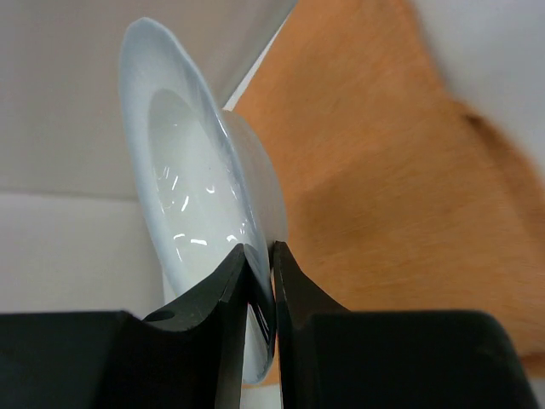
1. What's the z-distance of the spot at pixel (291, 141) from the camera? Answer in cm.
38.5 cm
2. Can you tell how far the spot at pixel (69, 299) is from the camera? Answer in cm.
75.1 cm
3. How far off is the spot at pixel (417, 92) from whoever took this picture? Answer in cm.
23.9 cm
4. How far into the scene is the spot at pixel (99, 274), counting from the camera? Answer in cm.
80.4 cm
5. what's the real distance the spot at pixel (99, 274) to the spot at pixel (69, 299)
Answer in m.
0.081 m
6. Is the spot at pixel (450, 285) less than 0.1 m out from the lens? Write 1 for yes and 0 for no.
0
